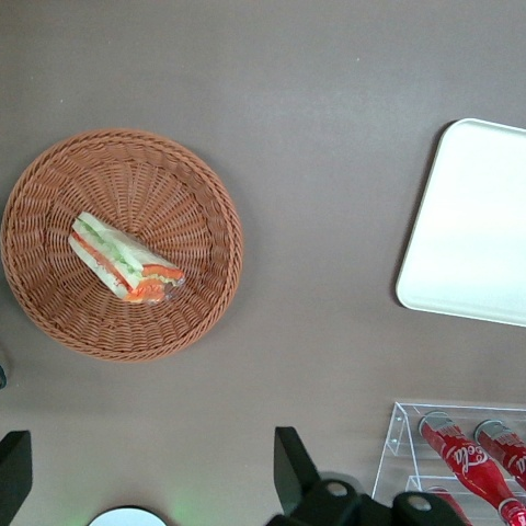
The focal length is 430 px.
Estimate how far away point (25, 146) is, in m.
0.532
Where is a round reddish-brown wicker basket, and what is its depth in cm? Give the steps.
Pixel: (36, 219)
Endpoints: (0, 245), (242, 245)
Size in pixels = 242 − 0 = 242 px
Real size ≈ 29.2 cm
Depth = focal length × real size ÷ size in pixels = 430 × 29.2 ÷ 242 = 51.9 cm
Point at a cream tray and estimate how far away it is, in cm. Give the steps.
Pixel: (507, 219)
Endpoints: (476, 318), (506, 127)
Size in pixels = √((506 − 476)² + (318 − 127)²) = 193 px
Real size ≈ 27.0 cm
Depth = focal length × real size ÷ size in pixels = 430 × 27.0 ÷ 193 = 60.2 cm
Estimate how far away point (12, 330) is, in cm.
59.8
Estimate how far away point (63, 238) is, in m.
0.553
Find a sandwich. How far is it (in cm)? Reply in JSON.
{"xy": [126, 261], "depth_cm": 46.2}
